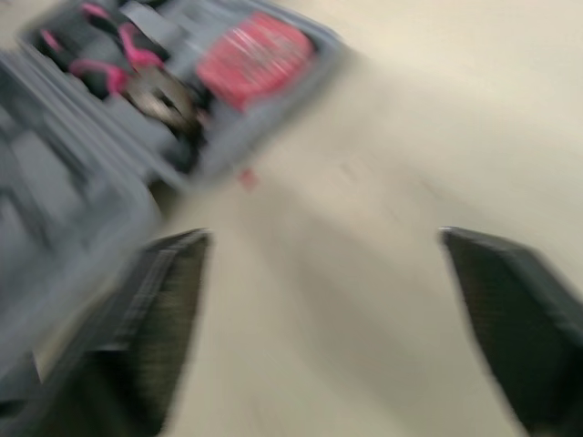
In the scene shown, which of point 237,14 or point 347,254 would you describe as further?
point 237,14

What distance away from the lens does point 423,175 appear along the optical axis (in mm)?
157

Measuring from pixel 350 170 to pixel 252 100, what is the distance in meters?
0.064

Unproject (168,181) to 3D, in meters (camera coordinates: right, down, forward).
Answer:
(-0.059, -0.018, 0.170)

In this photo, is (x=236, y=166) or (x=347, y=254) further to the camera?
(x=236, y=166)

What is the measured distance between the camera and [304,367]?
0.408 ft

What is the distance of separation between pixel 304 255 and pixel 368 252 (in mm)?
26

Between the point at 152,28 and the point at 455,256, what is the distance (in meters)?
0.242

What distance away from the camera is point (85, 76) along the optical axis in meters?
0.221

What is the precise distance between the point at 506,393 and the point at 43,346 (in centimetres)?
16.4

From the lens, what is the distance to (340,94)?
19.0 centimetres

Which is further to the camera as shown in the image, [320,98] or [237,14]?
[237,14]

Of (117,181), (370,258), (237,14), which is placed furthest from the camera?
(237,14)

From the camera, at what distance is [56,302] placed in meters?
0.142

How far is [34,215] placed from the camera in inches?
7.05

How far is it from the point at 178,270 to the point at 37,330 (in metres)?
0.108

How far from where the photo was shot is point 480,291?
8.0 cm

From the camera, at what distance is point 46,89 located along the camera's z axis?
0.731ft

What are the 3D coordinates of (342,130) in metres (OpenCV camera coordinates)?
(0.026, -0.044, 0.177)

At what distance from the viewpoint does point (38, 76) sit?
230mm

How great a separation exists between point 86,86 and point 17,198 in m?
0.079

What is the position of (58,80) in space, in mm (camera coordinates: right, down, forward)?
(-147, -87, 223)

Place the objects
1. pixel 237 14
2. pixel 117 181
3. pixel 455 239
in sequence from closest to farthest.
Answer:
pixel 455 239 < pixel 117 181 < pixel 237 14
